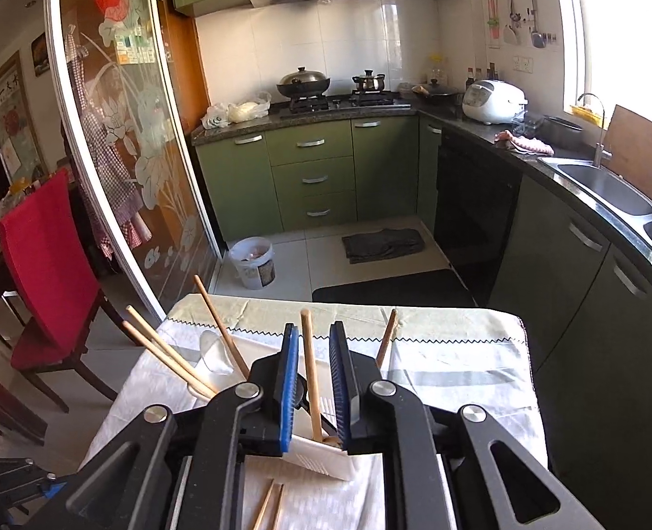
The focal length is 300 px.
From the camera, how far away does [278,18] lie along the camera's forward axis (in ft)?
4.721

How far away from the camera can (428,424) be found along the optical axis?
0.062m

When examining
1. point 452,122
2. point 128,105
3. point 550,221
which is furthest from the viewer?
point 452,122

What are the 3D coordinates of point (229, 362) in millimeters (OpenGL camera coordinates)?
(-83, -84, -235)

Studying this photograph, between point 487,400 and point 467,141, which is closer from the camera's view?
point 487,400

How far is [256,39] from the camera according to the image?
4.982ft

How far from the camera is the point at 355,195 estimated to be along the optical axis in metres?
1.757

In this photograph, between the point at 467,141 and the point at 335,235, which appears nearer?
the point at 467,141

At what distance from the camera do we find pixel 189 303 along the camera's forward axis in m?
0.504

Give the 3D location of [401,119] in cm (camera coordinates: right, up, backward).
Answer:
(43.1, 80.4, -146.3)

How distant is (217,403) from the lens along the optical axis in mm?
68

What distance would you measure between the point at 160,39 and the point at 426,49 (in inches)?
69.19

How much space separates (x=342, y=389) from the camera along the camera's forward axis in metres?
0.081

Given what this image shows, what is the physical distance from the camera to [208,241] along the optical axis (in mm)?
1669

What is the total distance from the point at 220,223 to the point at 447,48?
6.595 ft

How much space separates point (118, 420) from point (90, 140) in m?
0.781

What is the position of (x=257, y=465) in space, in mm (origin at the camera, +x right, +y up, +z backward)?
(-75, -231, -276)

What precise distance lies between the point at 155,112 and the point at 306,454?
1.401m

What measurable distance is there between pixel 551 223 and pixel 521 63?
110.3 centimetres

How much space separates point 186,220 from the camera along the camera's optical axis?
53.50 inches

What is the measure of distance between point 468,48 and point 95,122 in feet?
6.678

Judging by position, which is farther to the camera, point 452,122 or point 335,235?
point 335,235

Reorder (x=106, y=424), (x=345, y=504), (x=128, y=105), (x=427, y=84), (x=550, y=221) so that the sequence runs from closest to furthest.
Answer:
(x=345, y=504) < (x=106, y=424) < (x=550, y=221) < (x=128, y=105) < (x=427, y=84)
